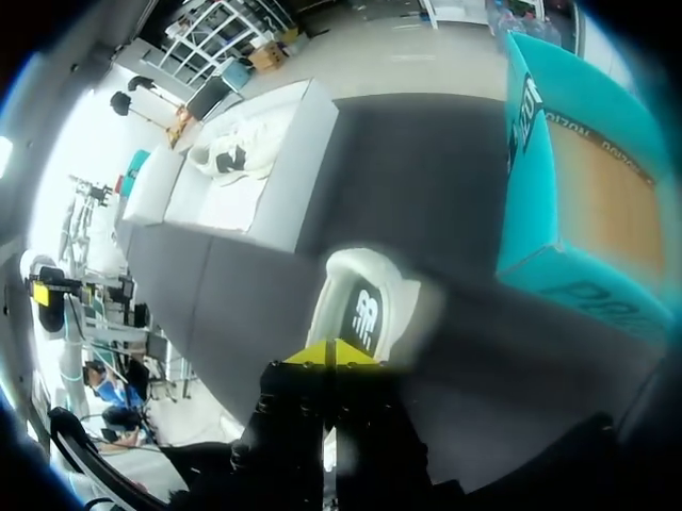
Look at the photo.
Can you tell how far the spot at pixel [345, 187] is from the camera? [cm] Round it.
Answer:
33
Out of the spot at pixel [214, 235] and the spot at pixel [291, 166], which one is the farther away?
Answer:
spot at pixel [214, 235]
So how far is the spot at pixel [453, 136] from the spot at pixel [277, 306]? [cm] Round it.
Answer:
38
Let me know the depth of the spot at pixel [453, 136]. [cm] Round it.
Answer:
26
Is the spot at pixel [183, 196] in front of the spot at pixel [277, 306], as seen from the camera?
Answer:
no
Please report the distance between the lens and the spot at pixel [185, 243]. [cm] Round it.
Answer:
55
